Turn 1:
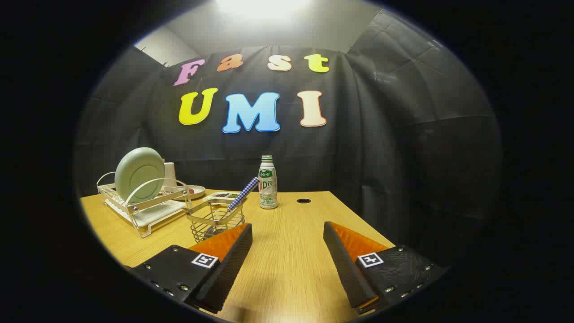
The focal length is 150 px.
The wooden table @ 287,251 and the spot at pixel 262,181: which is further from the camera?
Measured from the camera, the farther of the wooden table @ 287,251 and the spot at pixel 262,181 is the spot at pixel 262,181.
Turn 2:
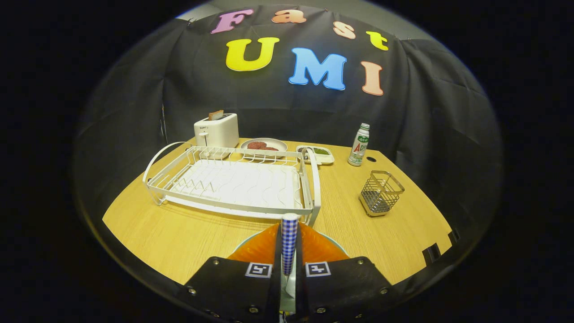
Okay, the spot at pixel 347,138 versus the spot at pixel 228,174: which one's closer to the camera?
Of the two, the spot at pixel 347,138 and the spot at pixel 228,174, the one nearest the camera is the spot at pixel 228,174.
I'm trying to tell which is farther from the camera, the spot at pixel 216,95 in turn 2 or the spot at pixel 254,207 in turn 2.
Of the spot at pixel 216,95 in turn 2 and the spot at pixel 254,207 in turn 2, the camera is farther from the spot at pixel 216,95 in turn 2.
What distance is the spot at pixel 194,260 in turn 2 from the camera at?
From the lens, the spot at pixel 194,260 in turn 2 is about 0.171m away.
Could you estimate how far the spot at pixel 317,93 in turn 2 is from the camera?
The camera is separated from the spot at pixel 317,93 in turn 2 by 0.750m.
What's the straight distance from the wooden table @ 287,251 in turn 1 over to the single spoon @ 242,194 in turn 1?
The 3D distance between the wooden table @ 287,251 in turn 1 and the single spoon @ 242,194 in turn 1 comes to 0.152m.
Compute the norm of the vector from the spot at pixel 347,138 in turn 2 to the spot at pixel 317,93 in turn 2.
Between the spot at pixel 347,138 in turn 2 and the spot at pixel 317,93 in turn 2, the distance is 0.378m.
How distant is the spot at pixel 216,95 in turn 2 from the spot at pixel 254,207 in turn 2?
Between the spot at pixel 254,207 in turn 2 and the spot at pixel 216,95 in turn 2, the distance is 0.796m.
